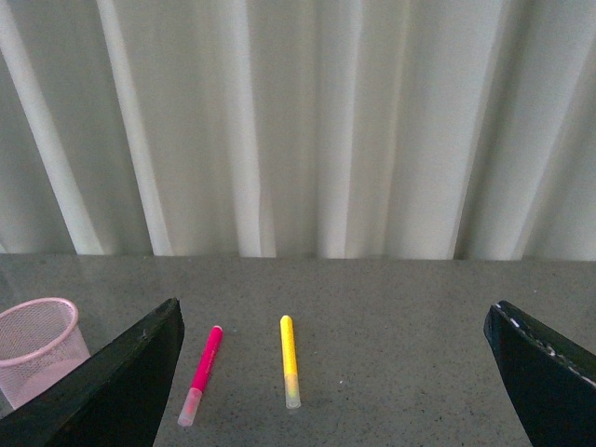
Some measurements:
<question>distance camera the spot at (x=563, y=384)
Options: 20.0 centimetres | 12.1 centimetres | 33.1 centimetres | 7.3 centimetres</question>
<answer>7.3 centimetres</answer>
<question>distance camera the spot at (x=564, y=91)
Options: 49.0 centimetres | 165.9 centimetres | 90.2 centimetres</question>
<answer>49.0 centimetres</answer>
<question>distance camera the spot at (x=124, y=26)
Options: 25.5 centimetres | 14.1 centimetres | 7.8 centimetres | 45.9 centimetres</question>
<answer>45.9 centimetres</answer>
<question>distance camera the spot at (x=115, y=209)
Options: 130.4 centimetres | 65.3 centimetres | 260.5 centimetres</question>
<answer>65.3 centimetres</answer>
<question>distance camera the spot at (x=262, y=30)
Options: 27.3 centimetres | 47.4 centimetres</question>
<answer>47.4 centimetres</answer>
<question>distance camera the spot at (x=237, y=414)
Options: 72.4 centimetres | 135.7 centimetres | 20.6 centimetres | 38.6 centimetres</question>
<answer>38.6 centimetres</answer>
